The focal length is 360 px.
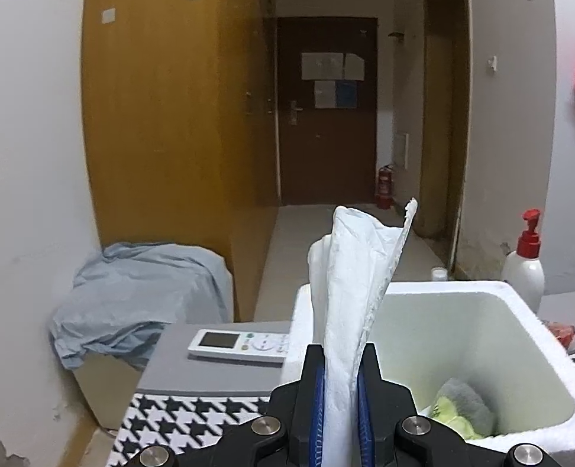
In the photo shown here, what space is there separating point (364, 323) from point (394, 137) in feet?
12.307

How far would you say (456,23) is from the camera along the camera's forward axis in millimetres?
2045

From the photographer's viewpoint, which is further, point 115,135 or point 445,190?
point 445,190

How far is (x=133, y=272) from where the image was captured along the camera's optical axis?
4.122ft

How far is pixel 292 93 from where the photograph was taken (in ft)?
11.781

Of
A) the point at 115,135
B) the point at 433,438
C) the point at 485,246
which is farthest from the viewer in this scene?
the point at 485,246

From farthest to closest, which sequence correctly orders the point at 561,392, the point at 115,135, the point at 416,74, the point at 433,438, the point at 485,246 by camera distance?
1. the point at 416,74
2. the point at 485,246
3. the point at 115,135
4. the point at 561,392
5. the point at 433,438

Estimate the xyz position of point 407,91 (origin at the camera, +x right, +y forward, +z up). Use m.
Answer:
(1.046, 2.993, 1.308)

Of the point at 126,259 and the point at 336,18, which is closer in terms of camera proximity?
the point at 126,259

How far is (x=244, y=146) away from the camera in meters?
1.812

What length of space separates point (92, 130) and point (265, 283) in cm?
140.3

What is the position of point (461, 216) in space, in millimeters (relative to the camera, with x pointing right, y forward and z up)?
(1061, 2054, 120)

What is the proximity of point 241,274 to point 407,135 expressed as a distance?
87.85 inches

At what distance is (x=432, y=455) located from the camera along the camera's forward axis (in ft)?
0.201

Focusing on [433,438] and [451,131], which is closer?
[433,438]

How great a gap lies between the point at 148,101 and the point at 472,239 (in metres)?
1.799

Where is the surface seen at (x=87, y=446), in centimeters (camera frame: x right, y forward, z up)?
(-79.3, 105.1, -76.8)

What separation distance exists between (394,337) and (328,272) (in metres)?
0.160

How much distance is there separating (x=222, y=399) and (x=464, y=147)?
2.095 metres

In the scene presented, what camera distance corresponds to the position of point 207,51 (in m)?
1.174

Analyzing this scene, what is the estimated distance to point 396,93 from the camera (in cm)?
337.1

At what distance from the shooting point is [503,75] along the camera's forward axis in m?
1.417

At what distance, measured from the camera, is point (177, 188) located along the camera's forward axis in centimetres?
135.1
